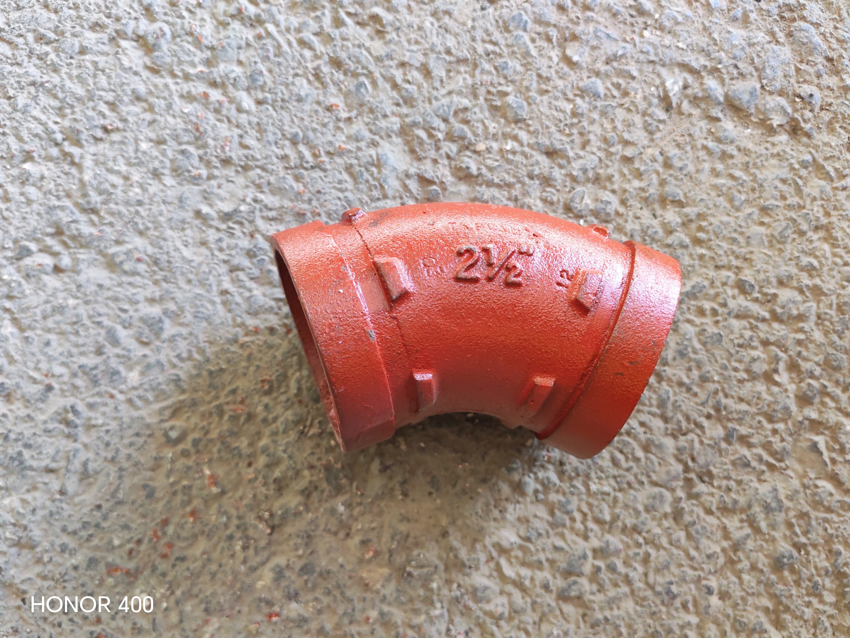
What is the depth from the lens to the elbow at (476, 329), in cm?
22.5
